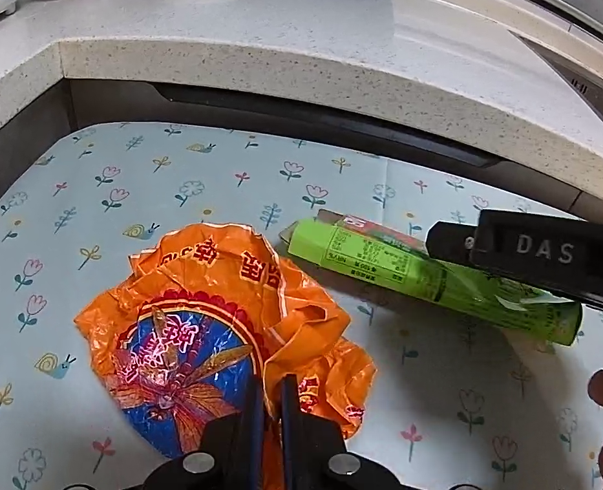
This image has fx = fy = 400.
Need depth of pixel (30, 350) from the camera. [cm] Format: JSON
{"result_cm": 16.0}
Can you tell how far pixel (501, 160) is from the camera? [cm] Format: JSON
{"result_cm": 30.6}
Are the camera and pixel (29, 161) separated by more than 13 centimeters? Format: JSON
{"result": true}
From the camera's point of view, is pixel (260, 333) or pixel (64, 42) farther away? Format: JSON
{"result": "pixel (64, 42)"}
How far does pixel (488, 331) lie from the point of view of this shot? [cm] Format: JSON
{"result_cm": 20.7}
Please report the distance between the lens and pixel (503, 39). [cm] Format: JSON
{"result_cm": 52.7}
Pixel (64, 42) and pixel (503, 39): distance? [cm] Format: JSON
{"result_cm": 61.1}
